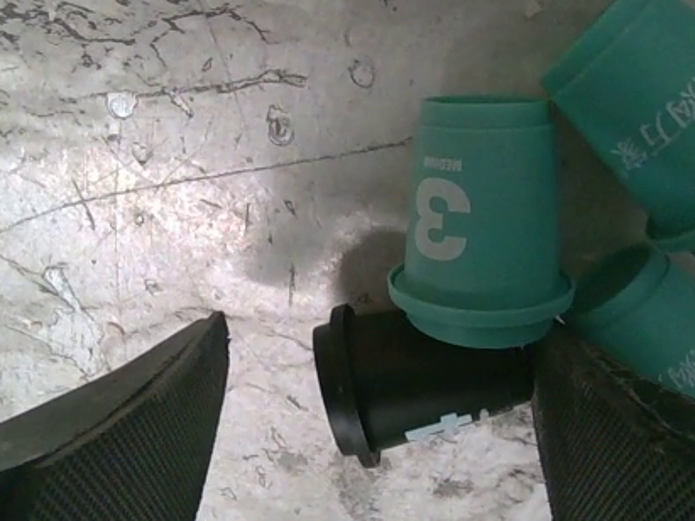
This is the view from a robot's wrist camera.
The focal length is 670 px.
(1) Say which is nearer to the lens: the point at x=39, y=401 or the point at x=462, y=313.
Solution: point at x=462, y=313
(2) For this image, determine the depth of the point at x=628, y=61. Give it in centimeters. Number only.
Solution: 10.1
(3) Tell me how far it is between the point at x=293, y=447 and the point at x=599, y=95. Give it in centimeters. Number only.
Solution: 13.0
